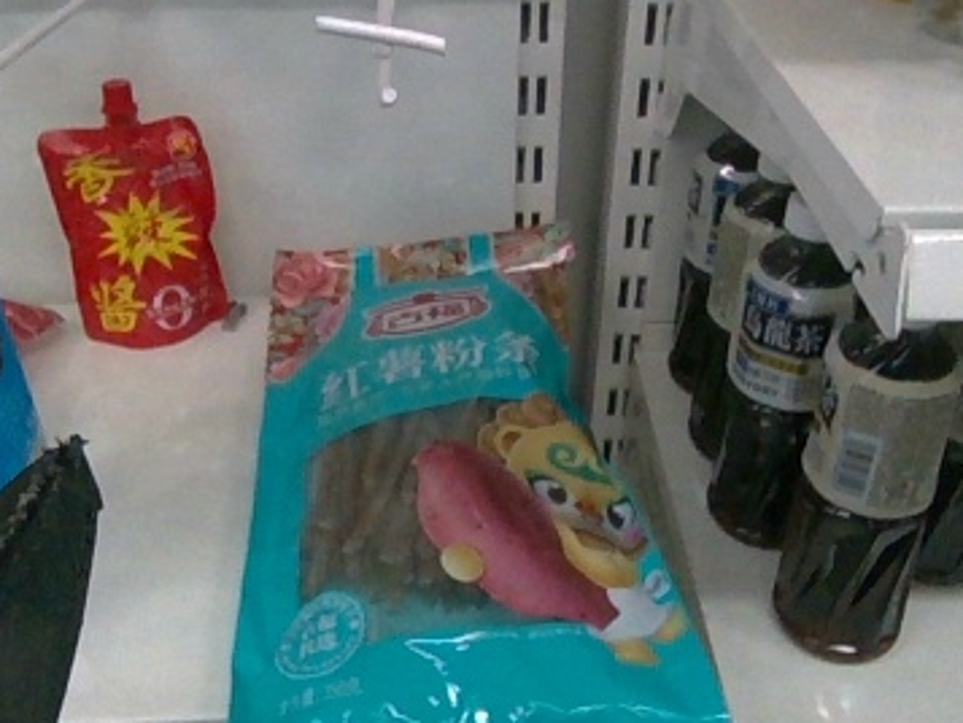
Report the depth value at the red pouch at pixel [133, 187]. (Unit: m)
0.656 metres.
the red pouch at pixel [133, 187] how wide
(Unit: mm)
93 millimetres.
